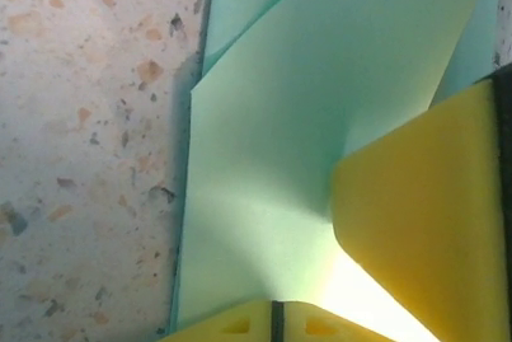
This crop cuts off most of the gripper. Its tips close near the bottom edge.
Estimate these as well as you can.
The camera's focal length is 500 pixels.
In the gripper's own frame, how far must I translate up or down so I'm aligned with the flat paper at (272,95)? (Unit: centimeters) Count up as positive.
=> 4.0
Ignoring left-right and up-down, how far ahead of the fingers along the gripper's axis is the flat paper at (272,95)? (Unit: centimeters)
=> 1.7
